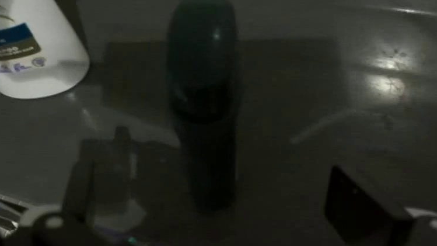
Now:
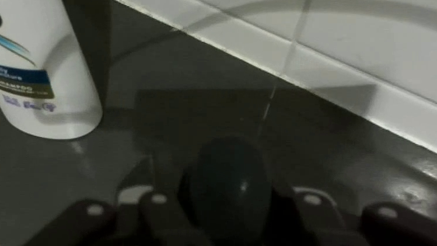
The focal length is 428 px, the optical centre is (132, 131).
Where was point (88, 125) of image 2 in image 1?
[80, 70]
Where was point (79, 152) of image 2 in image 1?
[79, 98]
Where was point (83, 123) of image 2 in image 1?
[75, 70]
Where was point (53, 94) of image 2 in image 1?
[39, 46]
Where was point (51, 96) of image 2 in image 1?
[38, 49]
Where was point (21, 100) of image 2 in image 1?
[10, 64]
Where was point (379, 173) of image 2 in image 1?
[357, 19]
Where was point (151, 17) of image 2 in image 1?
out of view
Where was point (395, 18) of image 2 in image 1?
out of view
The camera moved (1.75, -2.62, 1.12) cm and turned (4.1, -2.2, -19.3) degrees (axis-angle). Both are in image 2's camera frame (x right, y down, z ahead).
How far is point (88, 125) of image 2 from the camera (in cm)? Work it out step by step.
In image 1: (80, 70)
Lens distortion: small
With the camera's turn undone = (80, 70) rotated by (-4.1, 2.2, 19.3) degrees = (114, 90)
Shift in y = 90 - 125 = -35 px
Pixels from centre = 90 - 131 = -41 px
Depth = (focal length * move down - pixels from centre * move ahead) / shift = (428 * (-2.62) - (-41) * 1.12) / (-35) = (-1121.36 - (-45.92)) / (-35) = -1075.44 / (-35) = 30.7 cm
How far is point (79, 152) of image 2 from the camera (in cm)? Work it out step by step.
In image 1: (79, 98)
Lens distortion: small
With the camera's turn undone = (79, 98) rotated by (-4.1, 2.2, 19.3) degrees = (104, 115)
Shift in y = 115 - 152 = -37 px
Pixels from centre = 115 - 131 = -16 px
Depth = (focal length * move down - pixels from centre * move ahead) / shift = (428 * (-2.62) - (-16) * 1.12) / (-37) = (-1121.36 - (-17.92)) / (-37) = -1103.44 / (-37) = 29.8 cm
